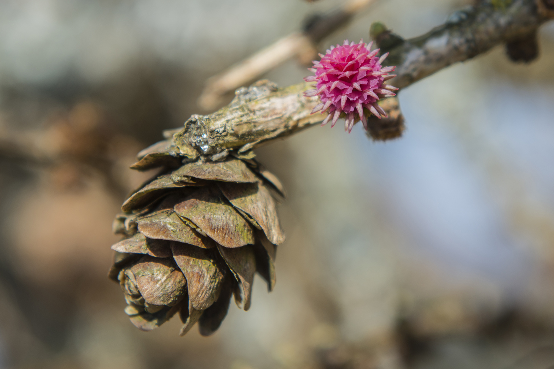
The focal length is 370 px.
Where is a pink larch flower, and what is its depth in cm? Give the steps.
Pixel: (351, 82)
Edge pixels: (322, 124), (378, 49)
Apparent span = sqrt((378 - 322)^2 + (124 - 49)^2) = 94 px
True span: about 1.2 cm
Distance from the camera = focal length * true span / apparent span = 370 * 1.2 / 94 = 4.7 cm
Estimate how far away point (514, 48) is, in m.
0.074
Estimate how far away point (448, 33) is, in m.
0.061
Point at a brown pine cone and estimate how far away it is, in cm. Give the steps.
Pixel: (195, 236)
Edge pixels: (145, 329), (248, 151)
Apparent span = sqrt((248 - 145)^2 + (329 - 151)^2) = 206 px
True span: about 3.1 cm
Distance from the camera = focal length * true span / apparent span = 370 * 3.1 / 206 = 5.6 cm
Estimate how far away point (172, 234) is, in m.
0.053
